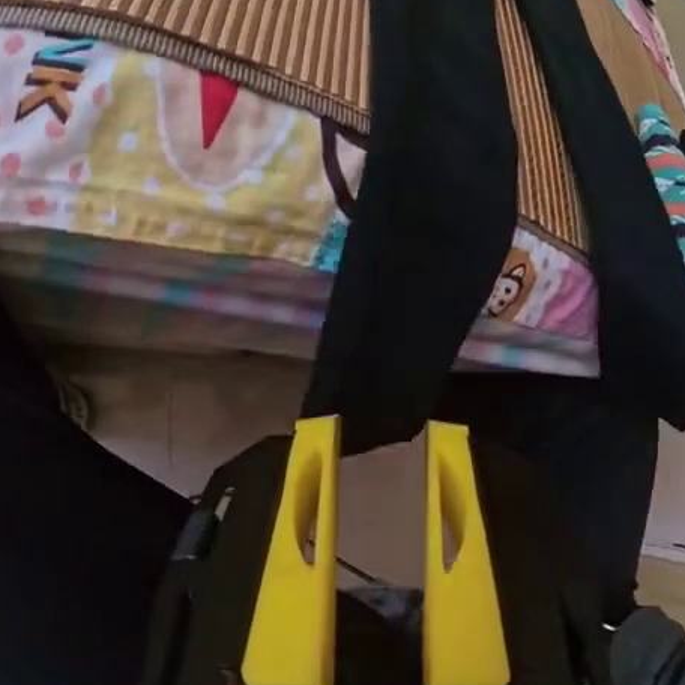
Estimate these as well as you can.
Of the spot at (x=134, y=239) and the spot at (x=101, y=430), the one nearer the lens is the spot at (x=134, y=239).
How much farther the spot at (x=235, y=298) is than the spot at (x=176, y=238) from the camera: 7.3 cm.
Of the spot at (x=65, y=260) and the spot at (x=415, y=223), nearest the camera position is the spot at (x=65, y=260).
From where the picture was taken, the spot at (x=631, y=311) is about 33.6 cm away.
A string stretched from the spot at (x=631, y=311) to the spot at (x=176, y=238) would measure 37.0 cm.
